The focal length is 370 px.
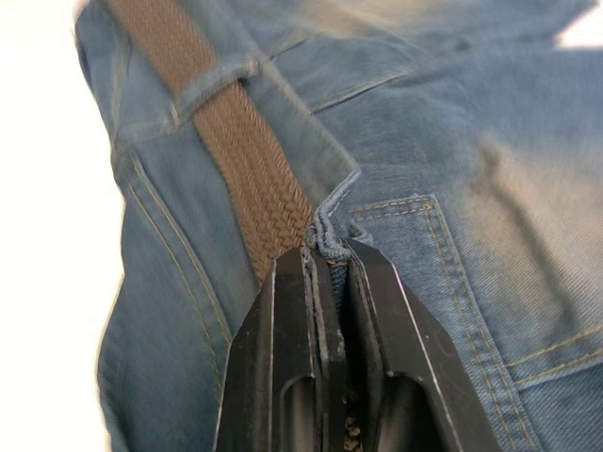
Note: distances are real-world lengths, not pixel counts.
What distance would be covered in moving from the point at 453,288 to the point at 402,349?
64 millimetres

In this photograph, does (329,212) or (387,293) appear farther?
(329,212)

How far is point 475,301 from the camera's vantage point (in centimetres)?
11.4

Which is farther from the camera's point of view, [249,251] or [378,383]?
[249,251]

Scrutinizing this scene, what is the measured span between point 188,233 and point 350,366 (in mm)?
88

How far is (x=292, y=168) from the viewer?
131mm

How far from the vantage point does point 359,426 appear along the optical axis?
0.214ft

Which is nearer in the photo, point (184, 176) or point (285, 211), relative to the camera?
point (285, 211)

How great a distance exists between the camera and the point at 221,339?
11.3cm

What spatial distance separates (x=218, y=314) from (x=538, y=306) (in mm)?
99

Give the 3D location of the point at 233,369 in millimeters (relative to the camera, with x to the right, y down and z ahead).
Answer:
(-11, 24, 60)

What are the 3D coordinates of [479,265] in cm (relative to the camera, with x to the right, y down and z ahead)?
(5.8, 1.3, 11.9)

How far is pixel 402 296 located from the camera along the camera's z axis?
69 mm

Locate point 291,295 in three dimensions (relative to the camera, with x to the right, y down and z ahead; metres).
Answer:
(-0.002, 0.013, 0.068)

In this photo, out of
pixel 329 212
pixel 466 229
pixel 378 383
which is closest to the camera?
pixel 378 383

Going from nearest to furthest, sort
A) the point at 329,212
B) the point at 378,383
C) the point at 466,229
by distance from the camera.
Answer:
the point at 378,383 < the point at 329,212 < the point at 466,229

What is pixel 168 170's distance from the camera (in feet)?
0.503

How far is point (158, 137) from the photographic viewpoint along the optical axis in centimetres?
16.4

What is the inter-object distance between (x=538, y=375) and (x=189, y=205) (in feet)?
0.413

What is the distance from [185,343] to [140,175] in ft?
0.257

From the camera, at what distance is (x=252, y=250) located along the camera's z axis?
0.116 metres

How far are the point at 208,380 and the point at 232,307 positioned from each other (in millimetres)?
22

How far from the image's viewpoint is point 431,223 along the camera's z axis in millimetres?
125
